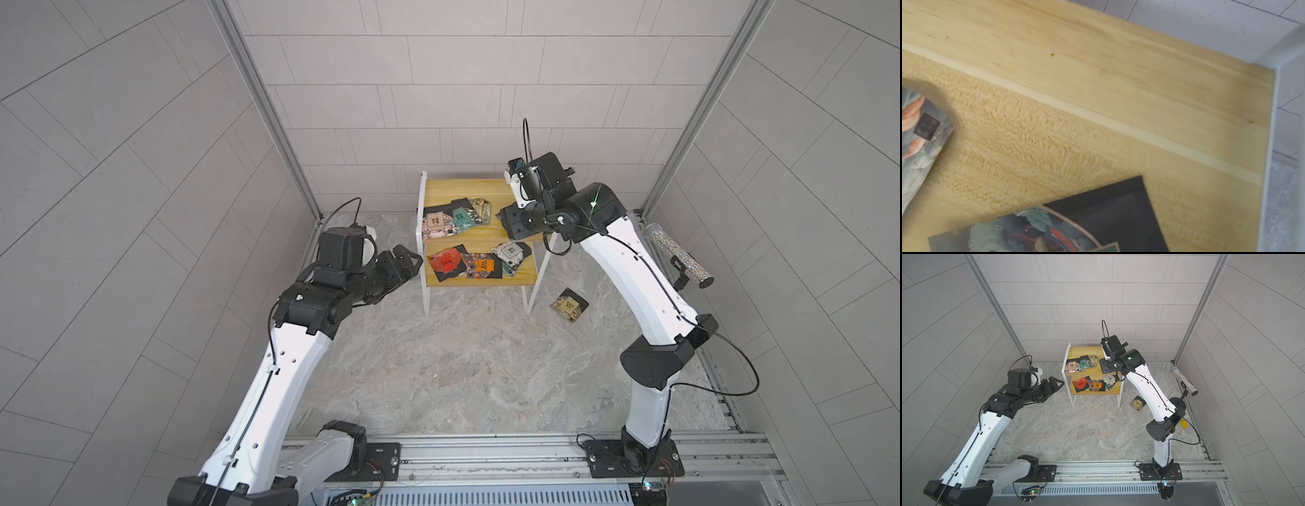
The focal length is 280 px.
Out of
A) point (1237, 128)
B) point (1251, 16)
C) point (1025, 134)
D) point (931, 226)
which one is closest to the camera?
point (931, 226)

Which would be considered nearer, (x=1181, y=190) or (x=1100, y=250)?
(x=1100, y=250)

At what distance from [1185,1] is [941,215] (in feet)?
1.351

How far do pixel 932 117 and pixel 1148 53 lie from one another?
10.7 centimetres

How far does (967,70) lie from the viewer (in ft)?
0.401

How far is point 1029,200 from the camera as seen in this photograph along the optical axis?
0.107 meters

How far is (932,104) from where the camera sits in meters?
0.104

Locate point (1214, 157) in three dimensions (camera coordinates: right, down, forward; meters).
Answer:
(0.045, 0.014, 0.141)

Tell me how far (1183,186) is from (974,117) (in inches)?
3.69

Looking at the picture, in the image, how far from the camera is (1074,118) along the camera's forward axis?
0.128 meters

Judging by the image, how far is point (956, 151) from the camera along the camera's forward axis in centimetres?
10.5

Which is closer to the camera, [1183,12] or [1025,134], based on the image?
[1025,134]

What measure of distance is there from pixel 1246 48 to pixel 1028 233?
44.5 centimetres

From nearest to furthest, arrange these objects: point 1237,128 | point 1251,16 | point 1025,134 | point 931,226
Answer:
point 931,226 → point 1025,134 → point 1237,128 → point 1251,16

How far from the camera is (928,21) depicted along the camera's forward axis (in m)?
0.127

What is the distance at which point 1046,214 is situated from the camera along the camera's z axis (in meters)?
0.102

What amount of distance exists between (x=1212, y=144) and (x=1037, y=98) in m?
0.080

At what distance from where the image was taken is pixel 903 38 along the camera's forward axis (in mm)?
119

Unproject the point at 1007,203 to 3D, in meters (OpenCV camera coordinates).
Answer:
(-0.038, 0.029, 0.103)

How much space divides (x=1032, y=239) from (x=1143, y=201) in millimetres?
49

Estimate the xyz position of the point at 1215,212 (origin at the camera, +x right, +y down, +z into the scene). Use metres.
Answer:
(0.044, 0.034, 0.130)

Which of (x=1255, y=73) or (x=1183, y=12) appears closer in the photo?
(x=1255, y=73)

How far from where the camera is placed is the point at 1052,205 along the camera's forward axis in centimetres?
10.6
